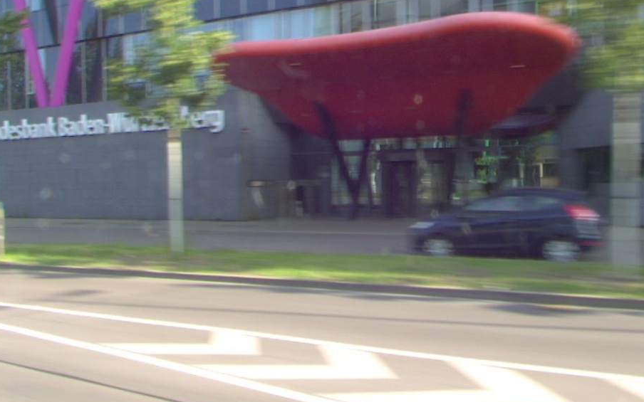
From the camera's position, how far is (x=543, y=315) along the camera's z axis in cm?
832

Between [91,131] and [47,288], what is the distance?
838 inches

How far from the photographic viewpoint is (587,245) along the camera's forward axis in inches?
512

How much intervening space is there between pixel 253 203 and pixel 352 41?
35.3 feet

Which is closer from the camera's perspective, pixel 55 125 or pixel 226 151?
pixel 226 151

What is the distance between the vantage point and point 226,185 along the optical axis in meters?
27.5

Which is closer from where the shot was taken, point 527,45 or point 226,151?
point 527,45

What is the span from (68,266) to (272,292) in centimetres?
544

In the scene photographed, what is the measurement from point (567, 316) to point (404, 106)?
1529cm

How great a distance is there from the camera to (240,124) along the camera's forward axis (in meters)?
27.2

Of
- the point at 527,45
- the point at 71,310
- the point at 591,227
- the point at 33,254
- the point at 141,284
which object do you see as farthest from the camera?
the point at 527,45

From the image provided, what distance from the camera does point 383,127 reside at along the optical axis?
24.4m

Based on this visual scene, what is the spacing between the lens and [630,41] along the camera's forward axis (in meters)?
10.5

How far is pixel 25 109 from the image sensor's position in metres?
33.3

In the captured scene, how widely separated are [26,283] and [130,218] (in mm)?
17794

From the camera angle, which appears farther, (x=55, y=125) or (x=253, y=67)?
(x=55, y=125)

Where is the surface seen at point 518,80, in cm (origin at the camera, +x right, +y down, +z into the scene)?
(578, -340, 2019)

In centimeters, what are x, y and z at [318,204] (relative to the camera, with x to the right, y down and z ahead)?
(-11, 14, 3249)

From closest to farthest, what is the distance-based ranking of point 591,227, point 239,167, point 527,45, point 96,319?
1. point 96,319
2. point 591,227
3. point 527,45
4. point 239,167

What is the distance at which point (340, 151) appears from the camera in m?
24.9

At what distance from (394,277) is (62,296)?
191 inches

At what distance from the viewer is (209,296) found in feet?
32.9

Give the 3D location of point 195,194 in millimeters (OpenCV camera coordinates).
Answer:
(-5036, -245, 28334)
